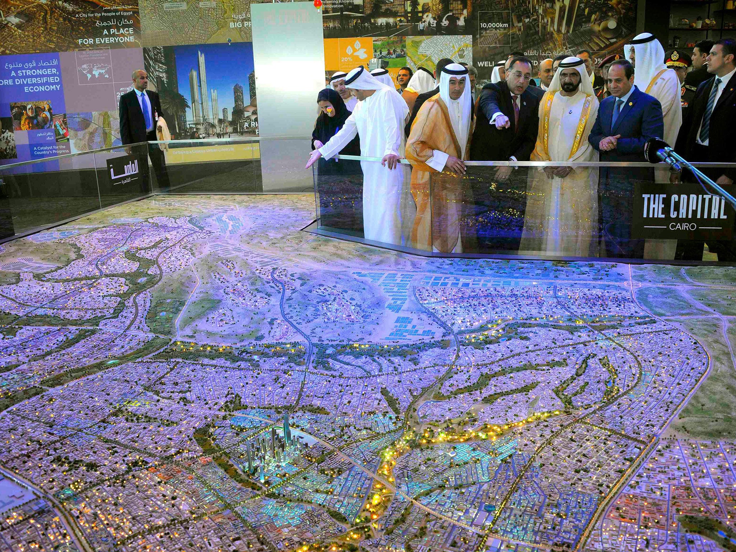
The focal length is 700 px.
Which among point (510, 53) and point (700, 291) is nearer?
point (700, 291)

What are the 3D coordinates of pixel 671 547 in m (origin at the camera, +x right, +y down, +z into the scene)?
(0.86, 0.77, 2.00)

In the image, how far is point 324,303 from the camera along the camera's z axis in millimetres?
4340

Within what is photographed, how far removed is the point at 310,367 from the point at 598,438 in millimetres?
1397

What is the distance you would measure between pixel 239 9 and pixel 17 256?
213 inches

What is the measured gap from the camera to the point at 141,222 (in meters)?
7.08

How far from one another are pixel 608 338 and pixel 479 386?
89 centimetres

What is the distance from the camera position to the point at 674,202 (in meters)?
4.67

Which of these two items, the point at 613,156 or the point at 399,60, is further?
the point at 399,60

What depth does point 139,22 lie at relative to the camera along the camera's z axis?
10031mm

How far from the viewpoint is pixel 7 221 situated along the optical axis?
643 cm

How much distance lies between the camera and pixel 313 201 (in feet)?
27.5

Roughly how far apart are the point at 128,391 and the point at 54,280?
223 cm

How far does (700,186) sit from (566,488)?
3.05 meters

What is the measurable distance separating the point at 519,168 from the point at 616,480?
2.88 meters

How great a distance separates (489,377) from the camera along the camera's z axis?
127 inches

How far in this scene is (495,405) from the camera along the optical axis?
2.95 m

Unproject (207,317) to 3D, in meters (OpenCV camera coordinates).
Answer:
(-0.95, 0.25, 4.18)

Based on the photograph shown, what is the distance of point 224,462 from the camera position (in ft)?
8.39

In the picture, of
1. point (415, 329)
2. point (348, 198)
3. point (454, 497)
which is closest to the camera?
point (454, 497)

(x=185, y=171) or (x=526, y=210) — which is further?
(x=185, y=171)

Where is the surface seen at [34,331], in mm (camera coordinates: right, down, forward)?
(-1912, 316, 4031)

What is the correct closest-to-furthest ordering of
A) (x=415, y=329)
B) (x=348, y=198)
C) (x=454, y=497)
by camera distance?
(x=454, y=497) < (x=415, y=329) < (x=348, y=198)
